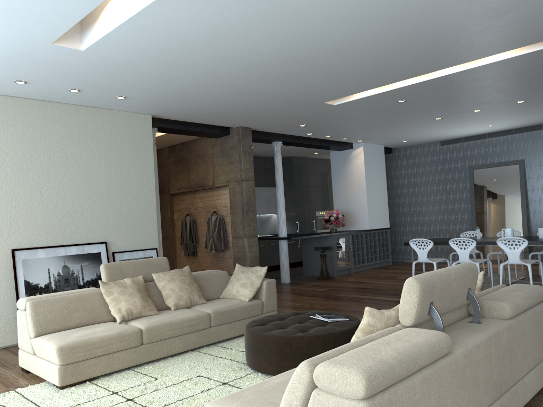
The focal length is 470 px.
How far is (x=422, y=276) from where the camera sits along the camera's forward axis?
2487 millimetres

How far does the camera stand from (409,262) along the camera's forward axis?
12.2 meters

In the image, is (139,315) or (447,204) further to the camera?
(447,204)

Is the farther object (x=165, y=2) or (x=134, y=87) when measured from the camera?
(x=134, y=87)

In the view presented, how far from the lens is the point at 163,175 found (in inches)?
400

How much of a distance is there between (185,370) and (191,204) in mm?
5763

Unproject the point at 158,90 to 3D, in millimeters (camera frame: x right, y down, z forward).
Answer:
(-1412, -1412, 5894)

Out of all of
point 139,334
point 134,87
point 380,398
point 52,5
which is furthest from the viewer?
point 134,87

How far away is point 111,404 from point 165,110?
14.8 ft

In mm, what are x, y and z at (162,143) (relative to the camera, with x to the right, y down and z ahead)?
(-2233, -1223, 9638)

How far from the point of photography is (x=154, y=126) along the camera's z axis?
24.5 feet

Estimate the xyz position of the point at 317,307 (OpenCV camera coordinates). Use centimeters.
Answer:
(67, 149, 674)

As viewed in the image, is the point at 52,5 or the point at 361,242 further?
the point at 361,242

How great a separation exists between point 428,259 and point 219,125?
4.36 metres

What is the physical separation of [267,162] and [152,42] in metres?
8.32

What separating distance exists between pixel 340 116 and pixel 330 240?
123 inches

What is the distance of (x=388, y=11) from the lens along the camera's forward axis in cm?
400

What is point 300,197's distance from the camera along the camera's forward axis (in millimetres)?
12827

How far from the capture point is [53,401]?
140 inches

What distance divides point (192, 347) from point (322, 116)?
4697mm

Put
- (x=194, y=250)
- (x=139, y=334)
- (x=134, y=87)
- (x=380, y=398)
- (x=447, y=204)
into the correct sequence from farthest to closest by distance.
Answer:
1. (x=447, y=204)
2. (x=194, y=250)
3. (x=134, y=87)
4. (x=139, y=334)
5. (x=380, y=398)

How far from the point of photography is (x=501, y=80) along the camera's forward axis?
252 inches

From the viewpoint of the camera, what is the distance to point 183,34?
4202mm
